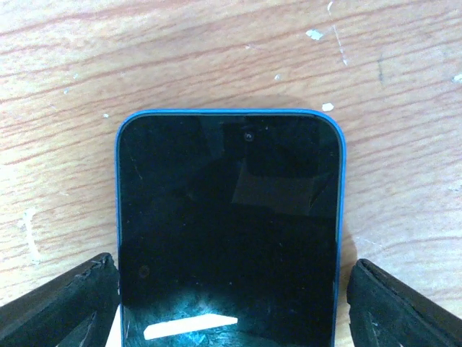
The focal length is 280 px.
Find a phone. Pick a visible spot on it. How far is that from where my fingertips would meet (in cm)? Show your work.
Where the fingertips would meet: pixel (235, 268), depth ≈ 9.6 cm
Phone: pixel (229, 194), depth ≈ 8.7 cm
Forward = object depth - fingertip depth = 8.7 - 9.6 = -0.9 cm
Right of the fingertips ≈ -0.2 cm
Down from the fingertips ≈ -2.6 cm
Straight-line distance = √(forward² + right² + down²) = √((-0.9)² + (-0.2)² + (-2.6)²) = 2.8 cm
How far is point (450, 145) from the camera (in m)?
0.090
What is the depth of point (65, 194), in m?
0.099
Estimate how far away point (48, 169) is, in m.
0.098
